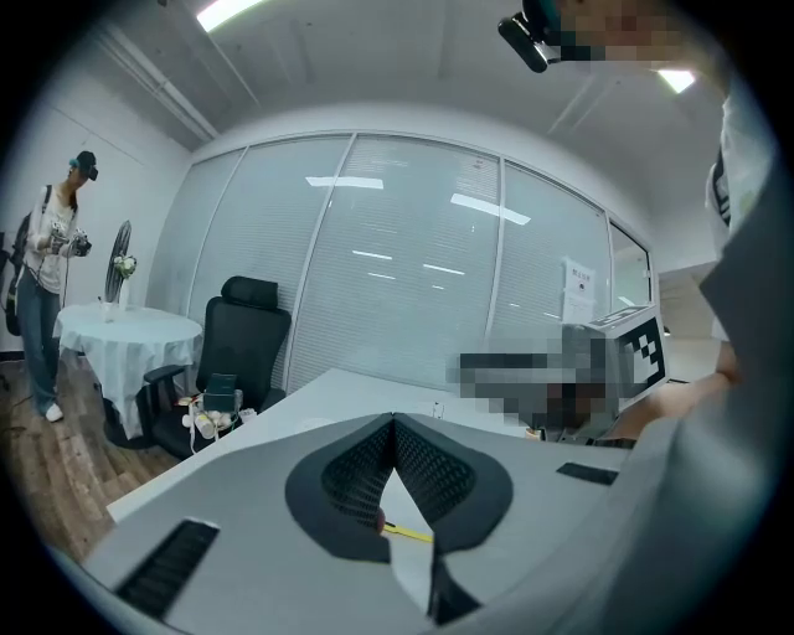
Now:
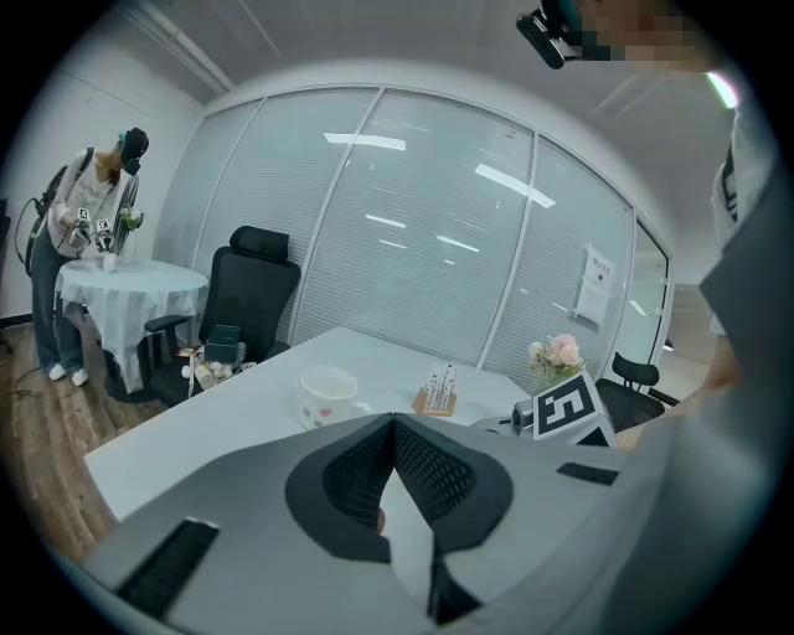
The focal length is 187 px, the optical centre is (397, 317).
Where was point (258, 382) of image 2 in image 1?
[261, 432]
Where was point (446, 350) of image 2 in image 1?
[441, 376]
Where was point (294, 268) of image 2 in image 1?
[285, 315]
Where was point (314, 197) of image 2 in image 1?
[299, 242]
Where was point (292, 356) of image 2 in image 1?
[290, 402]
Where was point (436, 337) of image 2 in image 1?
[430, 365]
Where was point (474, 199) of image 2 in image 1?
[450, 226]
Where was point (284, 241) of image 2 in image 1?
[273, 289]
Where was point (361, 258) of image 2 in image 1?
[349, 297]
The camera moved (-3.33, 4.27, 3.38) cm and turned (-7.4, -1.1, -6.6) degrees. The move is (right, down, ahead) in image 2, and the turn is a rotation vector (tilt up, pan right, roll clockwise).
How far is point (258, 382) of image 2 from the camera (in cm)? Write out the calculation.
Match in image 1: (261, 432)
Lens distortion: too large to triangulate
Depth: about 34.4 cm
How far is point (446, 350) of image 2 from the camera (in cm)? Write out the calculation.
Match in image 1: (441, 376)
Lens distortion: small
Without the rotation = (441, 376) rotated by (7.4, 1.1, 6.6) degrees = (438, 355)
Parallax in x = 438 - 446 = -8 px, too small to triangulate
Depth: about 100.6 cm
